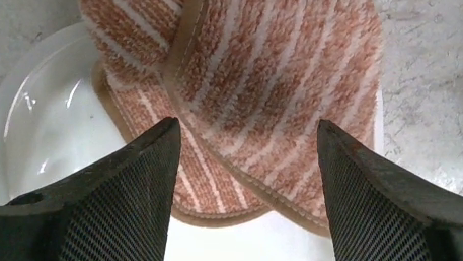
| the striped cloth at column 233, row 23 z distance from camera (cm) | 14 |
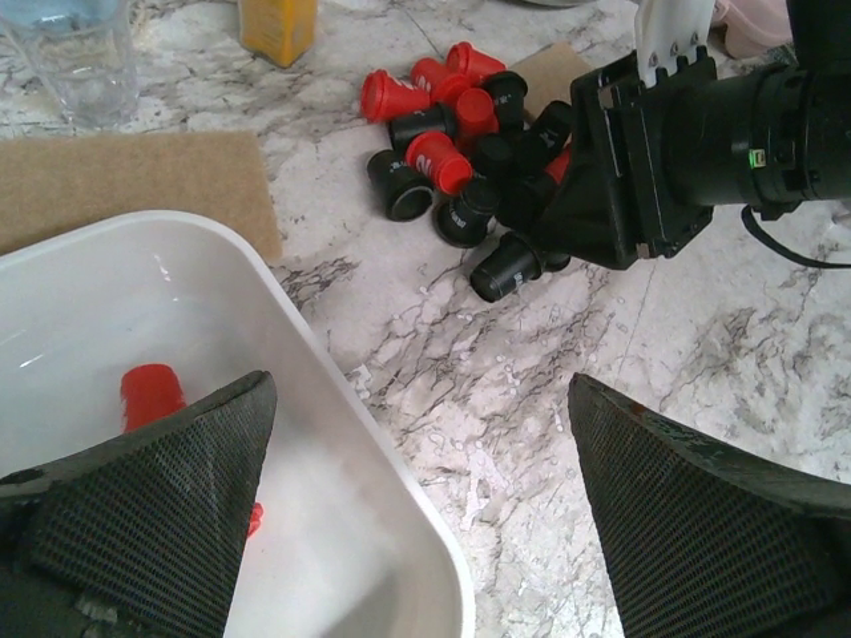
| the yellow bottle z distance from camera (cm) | 35 |
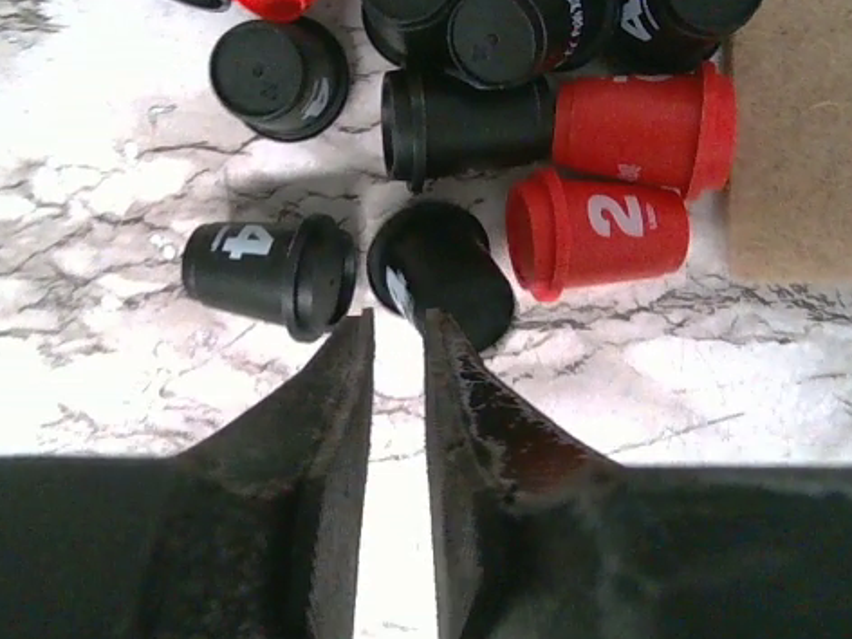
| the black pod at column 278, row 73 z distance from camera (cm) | 17 |
